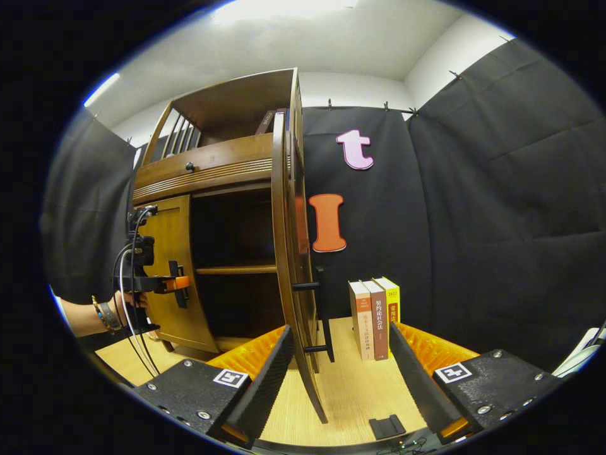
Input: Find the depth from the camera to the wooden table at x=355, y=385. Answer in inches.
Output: It's about 12.3 in away.
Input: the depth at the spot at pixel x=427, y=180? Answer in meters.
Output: Estimated at 0.785 m.
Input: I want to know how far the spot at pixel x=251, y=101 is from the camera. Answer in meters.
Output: Looks like 0.644 m.
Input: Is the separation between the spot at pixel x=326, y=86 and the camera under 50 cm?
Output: no
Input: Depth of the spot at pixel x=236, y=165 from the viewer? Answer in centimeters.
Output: 40.5 cm.
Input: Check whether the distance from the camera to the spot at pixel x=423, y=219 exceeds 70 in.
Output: no
